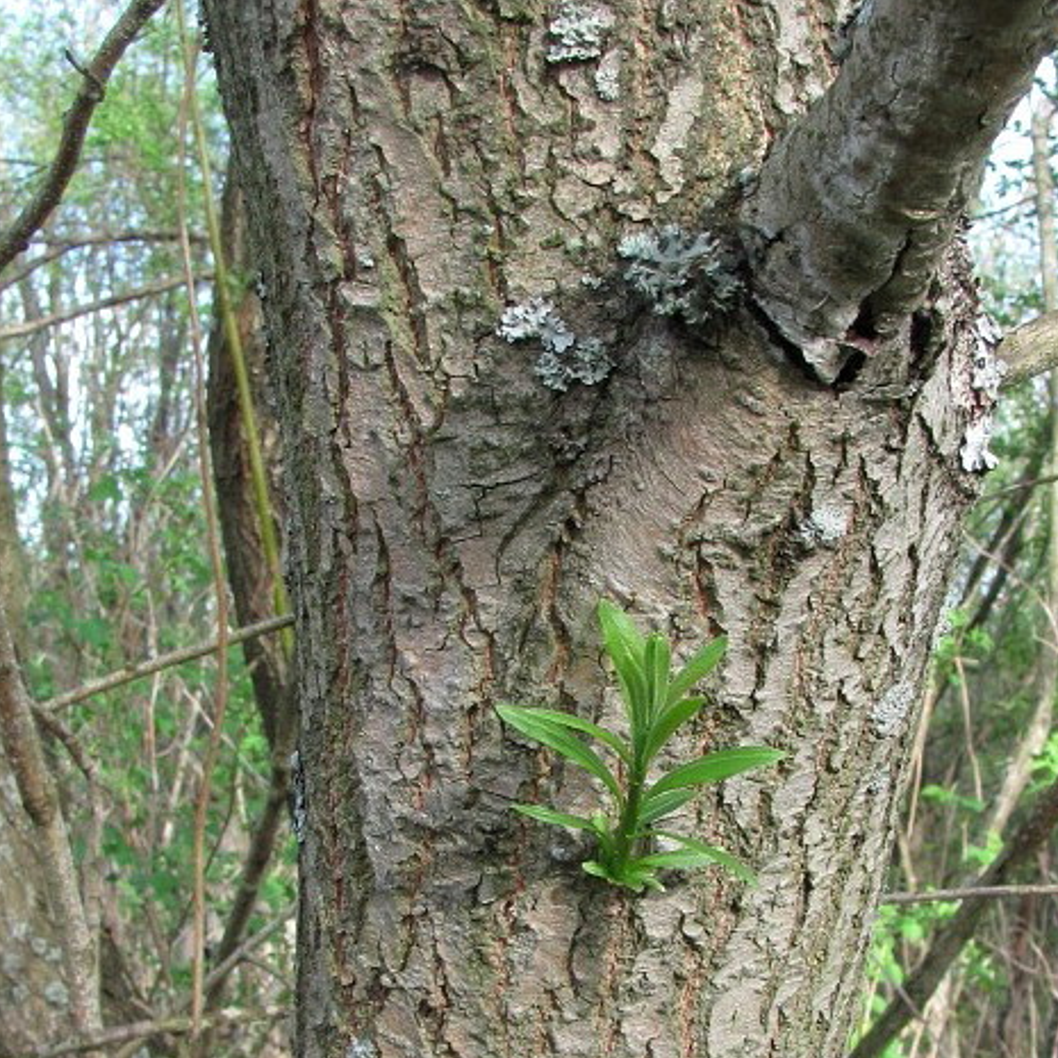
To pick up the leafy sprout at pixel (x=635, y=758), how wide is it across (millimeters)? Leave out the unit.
107
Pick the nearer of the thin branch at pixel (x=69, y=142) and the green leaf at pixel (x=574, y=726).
green leaf
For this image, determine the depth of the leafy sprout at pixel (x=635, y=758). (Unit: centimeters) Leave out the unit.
64.1
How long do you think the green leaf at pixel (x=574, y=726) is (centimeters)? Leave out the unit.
5.1
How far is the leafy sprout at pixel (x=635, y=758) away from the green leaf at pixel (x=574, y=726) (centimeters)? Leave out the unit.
2.6
